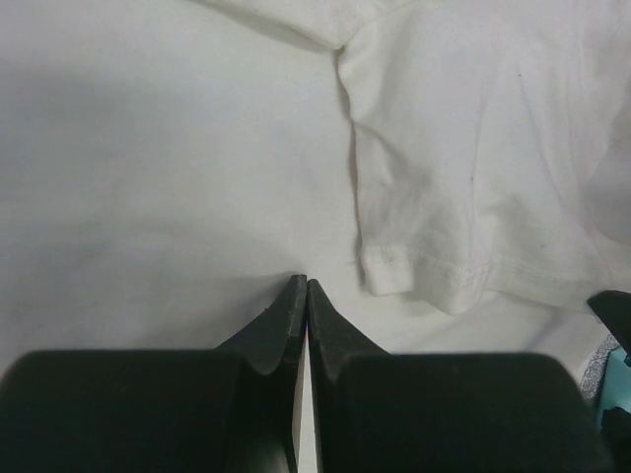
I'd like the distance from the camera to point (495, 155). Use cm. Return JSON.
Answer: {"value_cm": 17}
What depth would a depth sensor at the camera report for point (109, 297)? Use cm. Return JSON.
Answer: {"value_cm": 12}
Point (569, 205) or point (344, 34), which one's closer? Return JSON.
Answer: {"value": "point (344, 34)"}
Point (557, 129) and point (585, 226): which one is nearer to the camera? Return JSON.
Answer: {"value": "point (557, 129)"}
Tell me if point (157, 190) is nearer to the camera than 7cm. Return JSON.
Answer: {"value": false}
